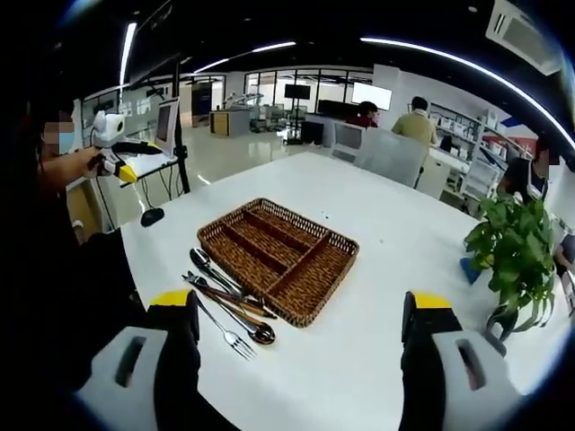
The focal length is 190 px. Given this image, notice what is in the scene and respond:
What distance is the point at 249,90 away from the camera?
5536 millimetres

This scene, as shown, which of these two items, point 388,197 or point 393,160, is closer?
point 388,197

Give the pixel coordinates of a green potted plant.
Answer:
(514, 247)

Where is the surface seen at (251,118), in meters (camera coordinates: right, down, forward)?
(-1.351, -2.697, 5.048)

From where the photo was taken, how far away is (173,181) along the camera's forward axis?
2465 millimetres

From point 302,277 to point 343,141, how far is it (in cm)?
194.3

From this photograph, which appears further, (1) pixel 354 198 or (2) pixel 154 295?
(1) pixel 354 198

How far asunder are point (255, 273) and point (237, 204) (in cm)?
32.3

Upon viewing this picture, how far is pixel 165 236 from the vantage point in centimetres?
48.1

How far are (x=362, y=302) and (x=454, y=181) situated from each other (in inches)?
129.06

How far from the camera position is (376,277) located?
43.4 cm

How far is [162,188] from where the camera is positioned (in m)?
2.291

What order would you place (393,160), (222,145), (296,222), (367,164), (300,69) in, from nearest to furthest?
1. (296,222)
2. (393,160)
3. (367,164)
4. (222,145)
5. (300,69)

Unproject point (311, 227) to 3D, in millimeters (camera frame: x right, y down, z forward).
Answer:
(41, 50, 534)

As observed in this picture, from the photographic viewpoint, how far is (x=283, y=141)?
4559mm

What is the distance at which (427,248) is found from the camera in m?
0.532

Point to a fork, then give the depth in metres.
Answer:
(226,333), 0.286 metres

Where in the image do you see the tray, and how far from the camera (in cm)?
[310,301], 36.7 cm

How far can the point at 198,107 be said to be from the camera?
488.6cm

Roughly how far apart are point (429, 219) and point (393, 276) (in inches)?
17.28
